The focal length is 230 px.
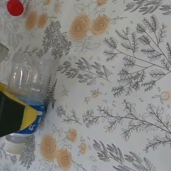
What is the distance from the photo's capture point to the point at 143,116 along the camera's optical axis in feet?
0.85

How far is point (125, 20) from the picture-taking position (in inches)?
11.60

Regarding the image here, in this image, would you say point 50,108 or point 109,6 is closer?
point 109,6

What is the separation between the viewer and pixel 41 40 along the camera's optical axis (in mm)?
416

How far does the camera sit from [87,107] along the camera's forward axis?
316 millimetres

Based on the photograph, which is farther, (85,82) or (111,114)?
(85,82)

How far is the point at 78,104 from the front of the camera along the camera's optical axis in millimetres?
329

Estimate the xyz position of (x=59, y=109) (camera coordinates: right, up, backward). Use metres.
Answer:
(-0.041, -0.037, -0.356)

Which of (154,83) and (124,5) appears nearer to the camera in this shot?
(154,83)

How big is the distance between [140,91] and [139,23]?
84mm

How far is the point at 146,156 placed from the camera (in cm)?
25.0

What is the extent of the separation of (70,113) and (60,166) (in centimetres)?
7.9

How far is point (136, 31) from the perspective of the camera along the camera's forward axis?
281 mm

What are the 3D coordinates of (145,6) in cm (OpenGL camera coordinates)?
(7.2, 9.6, -27.7)

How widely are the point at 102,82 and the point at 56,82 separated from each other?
94mm

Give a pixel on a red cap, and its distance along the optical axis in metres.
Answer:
(16, 7), 0.445 metres

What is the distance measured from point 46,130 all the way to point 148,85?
0.615 ft

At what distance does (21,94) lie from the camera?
1.249 feet
